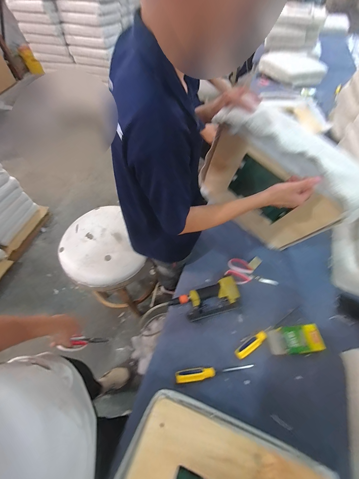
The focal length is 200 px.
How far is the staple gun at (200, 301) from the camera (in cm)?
73.7
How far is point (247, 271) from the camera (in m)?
0.790
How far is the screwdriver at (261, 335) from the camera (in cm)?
69.0
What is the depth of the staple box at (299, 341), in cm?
66.7
